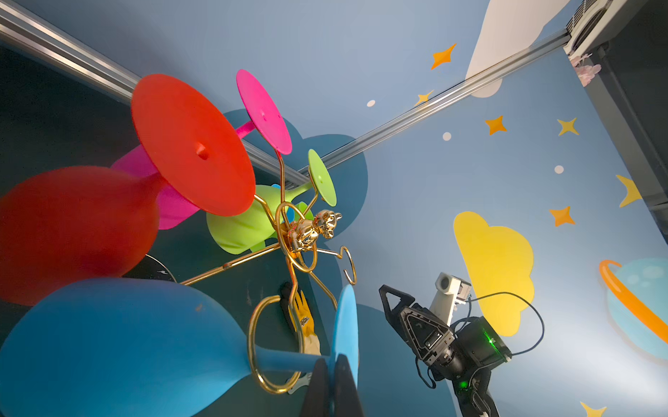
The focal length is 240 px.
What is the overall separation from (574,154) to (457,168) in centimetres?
28.0

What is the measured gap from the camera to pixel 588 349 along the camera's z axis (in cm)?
61.9

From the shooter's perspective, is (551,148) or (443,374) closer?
(443,374)

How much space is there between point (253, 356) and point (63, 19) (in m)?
0.48

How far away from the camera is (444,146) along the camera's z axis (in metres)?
0.80

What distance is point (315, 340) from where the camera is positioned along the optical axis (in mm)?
667

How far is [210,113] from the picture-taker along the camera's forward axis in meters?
0.15

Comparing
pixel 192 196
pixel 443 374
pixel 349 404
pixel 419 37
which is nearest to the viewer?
pixel 349 404

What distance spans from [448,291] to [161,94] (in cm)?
43.7

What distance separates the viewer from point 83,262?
0.14 meters

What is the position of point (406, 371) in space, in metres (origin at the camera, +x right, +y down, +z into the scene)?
(0.239, 0.500, 0.756)

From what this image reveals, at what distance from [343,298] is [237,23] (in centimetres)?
45.0

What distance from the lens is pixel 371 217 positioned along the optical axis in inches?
33.49

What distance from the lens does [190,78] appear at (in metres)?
0.46

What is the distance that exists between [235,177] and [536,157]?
2.808 ft

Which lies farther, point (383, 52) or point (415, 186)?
point (415, 186)

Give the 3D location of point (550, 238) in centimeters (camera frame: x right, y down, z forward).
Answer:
(59.8, 7.9, 67.7)

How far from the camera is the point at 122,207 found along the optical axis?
0.491 ft

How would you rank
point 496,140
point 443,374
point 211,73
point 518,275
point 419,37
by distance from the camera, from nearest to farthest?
point 443,374 → point 211,73 → point 419,37 → point 518,275 → point 496,140

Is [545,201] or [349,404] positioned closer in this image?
[349,404]

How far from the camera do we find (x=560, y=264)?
2.171 ft

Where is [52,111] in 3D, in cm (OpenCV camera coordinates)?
(-38.1, -12.3, 33.3)

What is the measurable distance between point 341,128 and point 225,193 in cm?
68.8
